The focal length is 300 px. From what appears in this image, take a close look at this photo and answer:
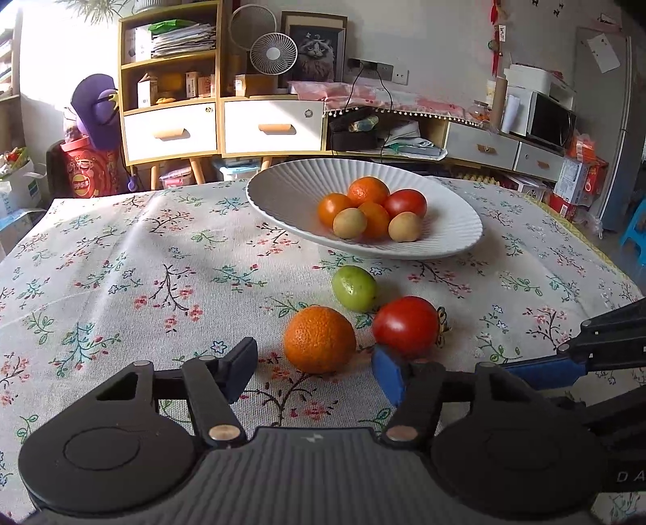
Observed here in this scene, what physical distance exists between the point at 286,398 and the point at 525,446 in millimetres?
111

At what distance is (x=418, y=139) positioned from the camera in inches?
43.21

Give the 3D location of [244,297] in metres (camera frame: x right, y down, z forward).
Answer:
(-0.043, 0.013, 0.184)

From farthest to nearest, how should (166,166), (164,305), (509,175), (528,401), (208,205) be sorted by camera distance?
(509,175), (166,166), (208,205), (164,305), (528,401)

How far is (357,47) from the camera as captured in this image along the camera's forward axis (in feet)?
3.331

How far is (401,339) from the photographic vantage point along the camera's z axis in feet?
0.468

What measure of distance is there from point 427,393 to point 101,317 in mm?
192

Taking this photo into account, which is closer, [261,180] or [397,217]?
[397,217]

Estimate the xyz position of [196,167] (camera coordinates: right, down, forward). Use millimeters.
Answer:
(-433, -403, 1007)

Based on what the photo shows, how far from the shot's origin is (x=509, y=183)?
1272mm

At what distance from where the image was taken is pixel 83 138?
2.647ft

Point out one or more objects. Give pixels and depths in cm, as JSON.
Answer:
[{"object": "red tomato", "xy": [405, 326], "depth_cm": 14.3}, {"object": "small fan", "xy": [273, 53], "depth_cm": 87.9}, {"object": "white ribbed bowl", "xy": [282, 184], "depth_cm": 27.2}, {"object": "floral tablecloth", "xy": [120, 263], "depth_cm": 20.5}, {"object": "green fruit", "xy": [354, 288], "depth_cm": 17.7}, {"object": "microwave", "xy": [544, 117], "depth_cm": 100.0}]

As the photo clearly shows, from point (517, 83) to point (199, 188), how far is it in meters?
1.614

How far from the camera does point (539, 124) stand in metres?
1.024

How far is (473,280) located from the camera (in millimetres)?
216

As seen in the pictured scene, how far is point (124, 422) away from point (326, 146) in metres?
1.107

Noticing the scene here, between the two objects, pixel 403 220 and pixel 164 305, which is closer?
pixel 164 305

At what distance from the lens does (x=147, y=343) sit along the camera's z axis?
15.3 centimetres
